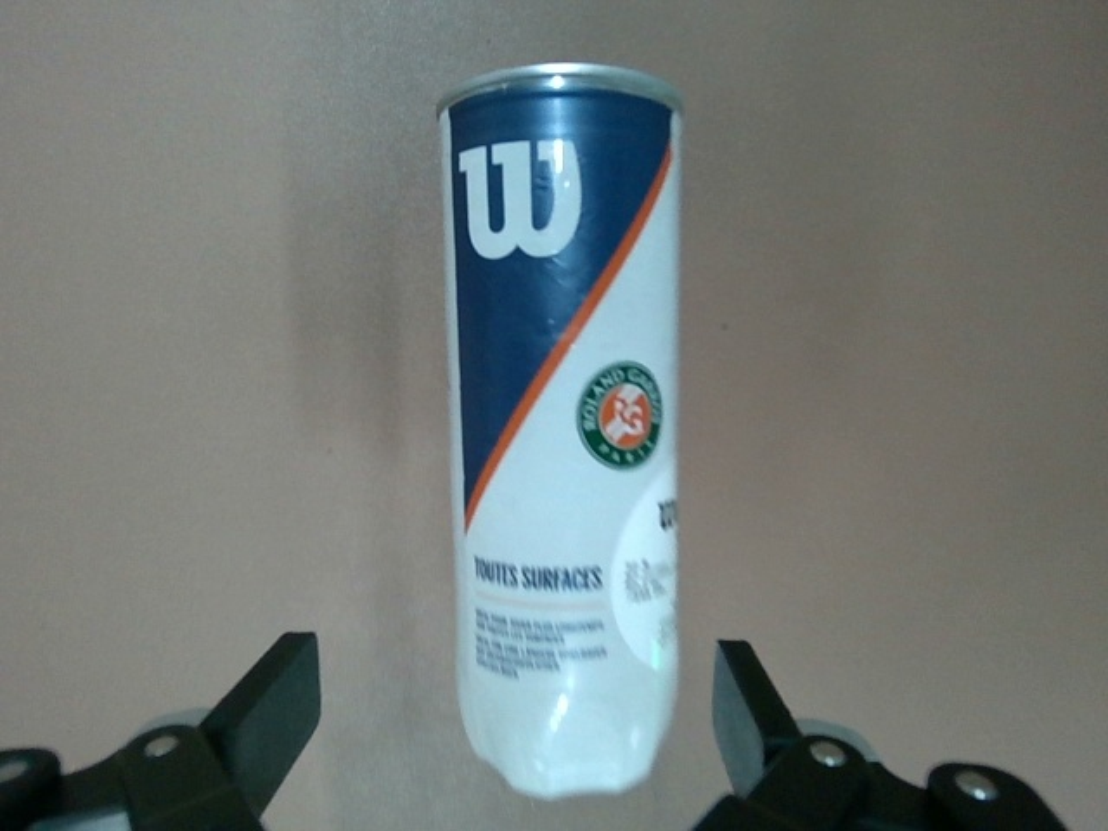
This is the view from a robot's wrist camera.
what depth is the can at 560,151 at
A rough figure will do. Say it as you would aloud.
Seven inches.
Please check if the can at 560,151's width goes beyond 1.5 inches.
Yes.
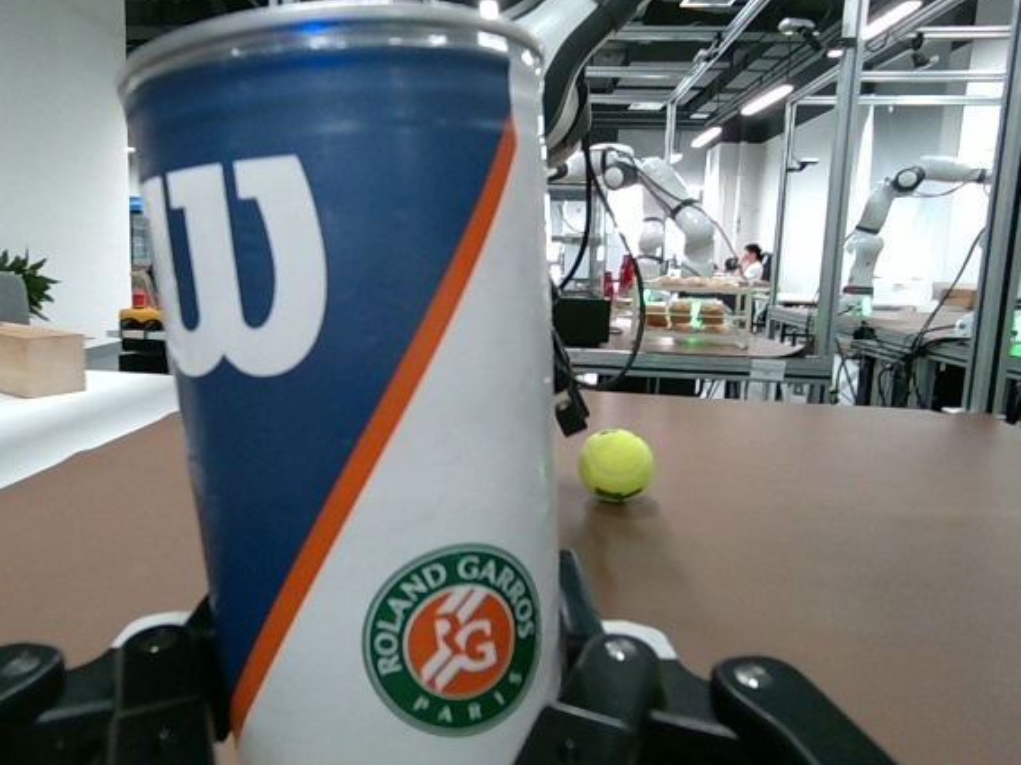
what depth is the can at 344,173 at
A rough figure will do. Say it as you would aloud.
Four inches.
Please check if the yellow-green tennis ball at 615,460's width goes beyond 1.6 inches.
Yes.
